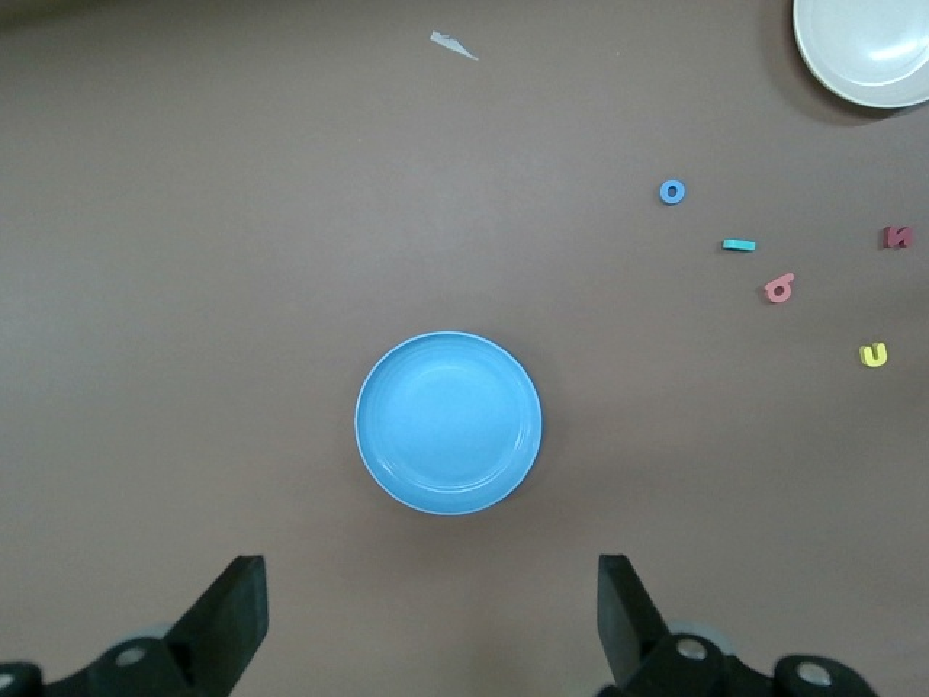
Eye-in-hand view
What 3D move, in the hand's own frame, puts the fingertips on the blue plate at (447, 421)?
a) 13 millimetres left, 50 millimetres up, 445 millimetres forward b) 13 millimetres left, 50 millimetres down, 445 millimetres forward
b) 13 millimetres left, 50 millimetres down, 445 millimetres forward
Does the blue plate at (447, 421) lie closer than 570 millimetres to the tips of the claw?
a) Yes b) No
a) Yes
